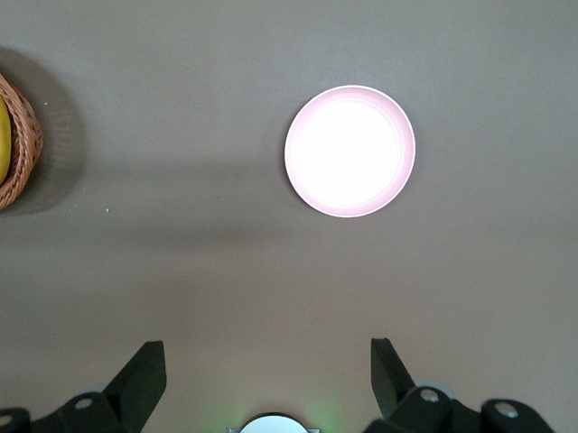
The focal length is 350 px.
Prompt: gripper to the pink plate seen at (350,151) move?? left right up down fwd back
Report lengths in centimeters. Digits only. Count right and up and forward as positive.
Response: 10.7, 11.9, 39.4

